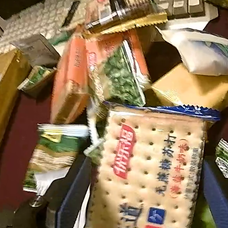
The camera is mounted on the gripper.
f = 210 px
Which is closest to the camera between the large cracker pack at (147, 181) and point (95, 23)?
the large cracker pack at (147, 181)

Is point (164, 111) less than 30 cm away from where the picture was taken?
yep

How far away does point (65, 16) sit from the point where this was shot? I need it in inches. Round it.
11 in

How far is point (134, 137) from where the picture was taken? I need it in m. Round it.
0.11 m

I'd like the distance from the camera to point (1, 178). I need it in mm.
213 mm

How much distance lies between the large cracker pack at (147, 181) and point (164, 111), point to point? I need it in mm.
39 mm

